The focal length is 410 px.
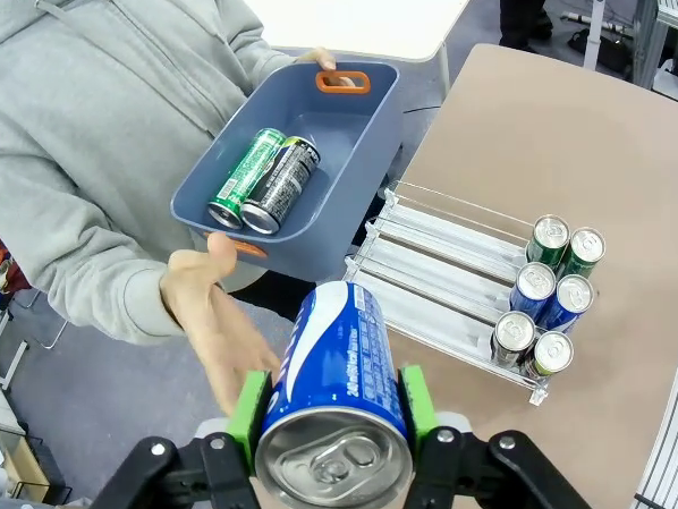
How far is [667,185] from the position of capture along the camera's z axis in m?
0.610

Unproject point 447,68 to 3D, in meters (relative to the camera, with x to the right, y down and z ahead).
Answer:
(0.364, -0.626, 1.243)

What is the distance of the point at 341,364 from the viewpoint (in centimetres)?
12.9

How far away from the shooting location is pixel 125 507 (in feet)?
0.241

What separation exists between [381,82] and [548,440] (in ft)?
1.882

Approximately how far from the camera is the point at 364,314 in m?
0.172

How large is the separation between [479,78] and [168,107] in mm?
683

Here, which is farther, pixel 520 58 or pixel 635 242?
pixel 520 58

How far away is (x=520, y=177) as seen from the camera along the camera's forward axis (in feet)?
2.310

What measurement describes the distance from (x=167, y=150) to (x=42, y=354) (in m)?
2.275

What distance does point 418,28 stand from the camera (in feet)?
3.236

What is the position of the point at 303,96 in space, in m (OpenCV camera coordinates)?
(-0.057, -0.254, 0.622)

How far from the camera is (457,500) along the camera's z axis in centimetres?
49.8

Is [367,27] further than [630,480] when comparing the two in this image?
Yes

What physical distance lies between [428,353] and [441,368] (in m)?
0.034

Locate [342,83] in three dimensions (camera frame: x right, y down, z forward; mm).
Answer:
(6, -256, 575)

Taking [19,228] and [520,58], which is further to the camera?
[520,58]

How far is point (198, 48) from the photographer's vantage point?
0.518 m

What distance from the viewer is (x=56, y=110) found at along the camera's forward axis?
38.5cm

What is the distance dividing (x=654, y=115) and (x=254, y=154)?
861 millimetres

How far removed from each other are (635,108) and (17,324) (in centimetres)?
332.6

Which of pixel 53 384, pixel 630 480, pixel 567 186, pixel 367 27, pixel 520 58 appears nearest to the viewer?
pixel 630 480

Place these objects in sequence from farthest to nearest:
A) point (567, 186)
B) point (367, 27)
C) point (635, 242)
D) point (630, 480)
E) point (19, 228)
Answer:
point (367, 27)
point (567, 186)
point (635, 242)
point (630, 480)
point (19, 228)
